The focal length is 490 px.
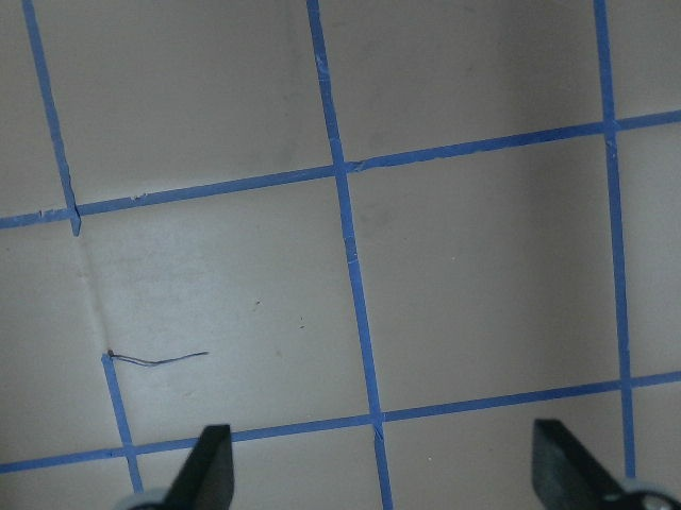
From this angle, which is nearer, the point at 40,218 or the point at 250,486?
the point at 40,218

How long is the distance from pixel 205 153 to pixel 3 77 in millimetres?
189

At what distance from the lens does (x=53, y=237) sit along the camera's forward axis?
0.452 meters

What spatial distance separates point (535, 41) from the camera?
42.1 centimetres

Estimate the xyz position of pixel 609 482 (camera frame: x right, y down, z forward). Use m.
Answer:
(0.060, 0.053, 0.111)

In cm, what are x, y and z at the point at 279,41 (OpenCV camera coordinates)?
(-5.8, -18.1, 42.3)

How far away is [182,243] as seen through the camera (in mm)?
452

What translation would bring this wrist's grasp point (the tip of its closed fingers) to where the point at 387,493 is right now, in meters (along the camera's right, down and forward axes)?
(0.030, 0.182, 0.331)

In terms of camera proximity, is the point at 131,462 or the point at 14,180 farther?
the point at 131,462

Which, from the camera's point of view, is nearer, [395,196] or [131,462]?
[395,196]

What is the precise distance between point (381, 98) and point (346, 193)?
0.089 meters

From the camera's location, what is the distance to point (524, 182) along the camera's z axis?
440mm

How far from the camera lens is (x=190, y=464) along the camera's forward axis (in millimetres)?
121

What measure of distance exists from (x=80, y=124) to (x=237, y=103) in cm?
14.2

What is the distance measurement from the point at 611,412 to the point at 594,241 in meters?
0.170

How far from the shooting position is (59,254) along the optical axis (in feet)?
1.492

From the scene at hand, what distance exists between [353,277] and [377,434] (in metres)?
0.158

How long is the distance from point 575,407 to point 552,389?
3.0 cm

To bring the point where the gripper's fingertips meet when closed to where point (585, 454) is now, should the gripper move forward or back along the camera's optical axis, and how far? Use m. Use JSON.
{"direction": "back", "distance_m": 0.037}

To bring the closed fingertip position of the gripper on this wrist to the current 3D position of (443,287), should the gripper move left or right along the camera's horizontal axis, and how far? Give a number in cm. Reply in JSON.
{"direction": "right", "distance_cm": 7.8}

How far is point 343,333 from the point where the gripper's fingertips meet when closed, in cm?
30.6

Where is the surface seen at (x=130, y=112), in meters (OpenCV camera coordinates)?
(-0.191, -0.124, 0.434)

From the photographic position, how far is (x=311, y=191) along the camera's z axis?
1.455 ft

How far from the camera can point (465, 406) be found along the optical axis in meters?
0.475

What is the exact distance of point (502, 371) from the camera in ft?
1.538
